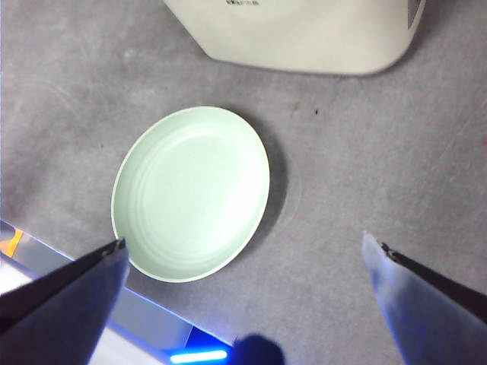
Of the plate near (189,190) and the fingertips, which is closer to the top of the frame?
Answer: the plate near (189,190)
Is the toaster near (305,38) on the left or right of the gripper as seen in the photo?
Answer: right
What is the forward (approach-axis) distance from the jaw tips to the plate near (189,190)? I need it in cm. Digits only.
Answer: 25.0
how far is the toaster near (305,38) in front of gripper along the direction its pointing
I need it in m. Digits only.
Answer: 0.223
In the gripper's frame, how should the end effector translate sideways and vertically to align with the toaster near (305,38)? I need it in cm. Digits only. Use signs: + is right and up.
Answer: [5.1, 8.1]
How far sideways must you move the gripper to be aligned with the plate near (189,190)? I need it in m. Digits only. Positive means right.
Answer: -0.068
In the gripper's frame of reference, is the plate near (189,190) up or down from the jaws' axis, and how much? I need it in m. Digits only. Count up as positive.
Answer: -0.080
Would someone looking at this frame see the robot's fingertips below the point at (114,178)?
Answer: yes
